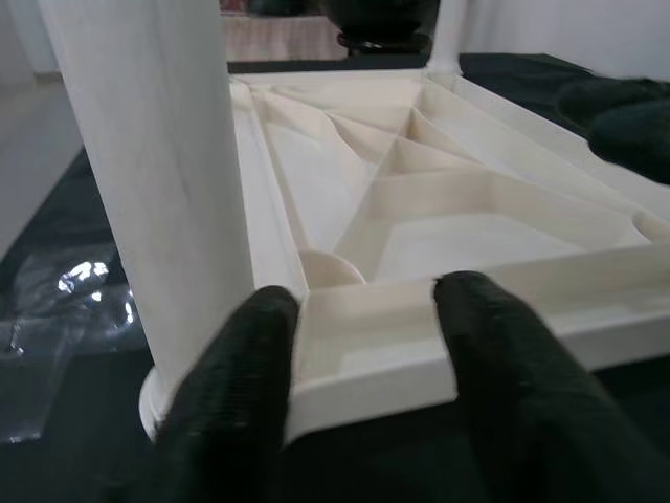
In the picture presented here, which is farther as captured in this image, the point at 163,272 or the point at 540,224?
the point at 540,224

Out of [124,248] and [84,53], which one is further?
[124,248]

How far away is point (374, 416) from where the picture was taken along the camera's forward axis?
0.17m

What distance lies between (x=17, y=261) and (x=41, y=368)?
0.10 metres

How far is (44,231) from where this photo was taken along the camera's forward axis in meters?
0.29

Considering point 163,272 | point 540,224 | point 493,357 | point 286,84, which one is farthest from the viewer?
point 286,84

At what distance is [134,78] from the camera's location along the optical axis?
0.08m

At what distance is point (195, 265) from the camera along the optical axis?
0.344ft

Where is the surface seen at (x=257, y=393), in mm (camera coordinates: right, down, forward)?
(-13, 21, 64)

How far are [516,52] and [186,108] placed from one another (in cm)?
101.3

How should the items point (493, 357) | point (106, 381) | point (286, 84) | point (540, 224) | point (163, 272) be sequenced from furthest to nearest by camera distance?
point (286, 84)
point (540, 224)
point (106, 381)
point (163, 272)
point (493, 357)

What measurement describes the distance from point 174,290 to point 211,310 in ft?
0.04

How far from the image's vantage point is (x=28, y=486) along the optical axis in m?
0.16

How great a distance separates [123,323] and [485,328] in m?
0.21

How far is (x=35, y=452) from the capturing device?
168 millimetres

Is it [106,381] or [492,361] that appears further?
[106,381]

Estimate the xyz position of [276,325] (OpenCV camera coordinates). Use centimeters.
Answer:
(-1.3, 1.4, 8.3)

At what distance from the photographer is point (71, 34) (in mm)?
78

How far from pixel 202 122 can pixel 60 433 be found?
0.16 m

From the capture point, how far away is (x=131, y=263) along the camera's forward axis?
0.10 metres

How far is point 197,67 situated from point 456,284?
6.9 cm

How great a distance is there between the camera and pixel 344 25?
1.08 m

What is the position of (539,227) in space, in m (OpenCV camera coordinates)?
(0.133, -0.016, 0.289)
